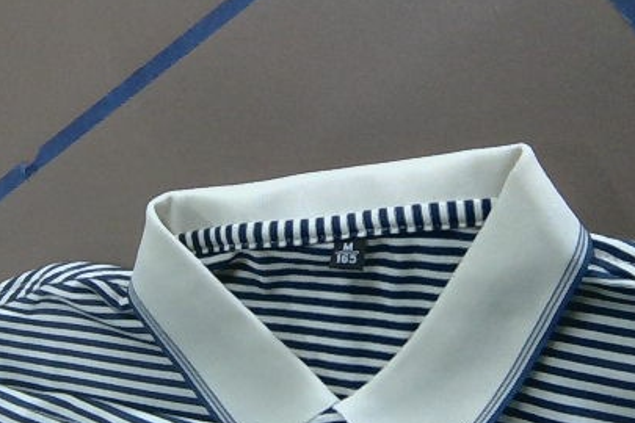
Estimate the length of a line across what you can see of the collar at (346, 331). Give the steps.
Real size: about 16.0 cm
Endpoints: (174, 355), (565, 301)
Size in the image = sqrt((565 - 174)^2 + (355 - 301)^2) = 395 px
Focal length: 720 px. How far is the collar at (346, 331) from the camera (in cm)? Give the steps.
Distance = focal length * real size / size in the image = 720 * 16.0 / 395 = 29.2 cm
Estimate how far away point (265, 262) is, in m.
0.305
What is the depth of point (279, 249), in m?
0.302
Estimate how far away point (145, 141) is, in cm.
34.6
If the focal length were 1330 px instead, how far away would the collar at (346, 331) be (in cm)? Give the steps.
Distance = focal length * real size / size in the image = 1330 * 16.0 / 395 = 53.9 cm
